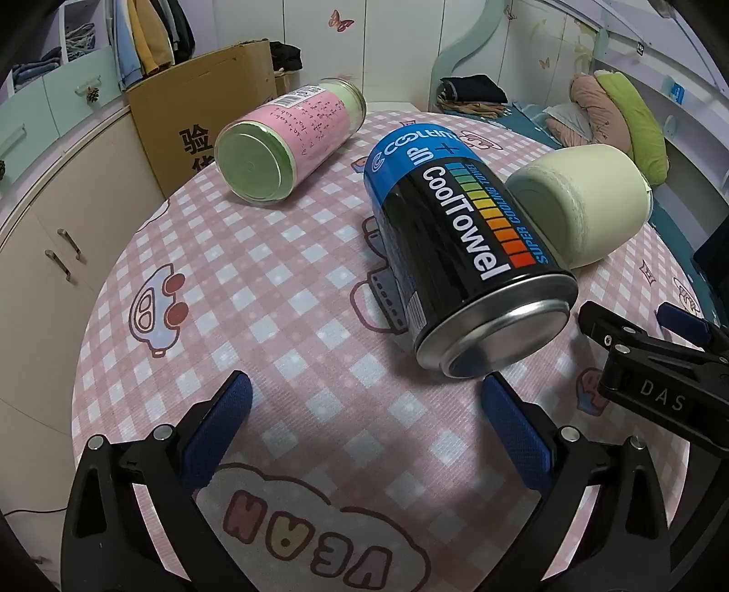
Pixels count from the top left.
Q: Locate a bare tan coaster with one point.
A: Not in view.
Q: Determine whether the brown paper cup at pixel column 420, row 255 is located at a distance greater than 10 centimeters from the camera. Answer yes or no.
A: Not found.
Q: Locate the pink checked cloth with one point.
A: column 283, row 292
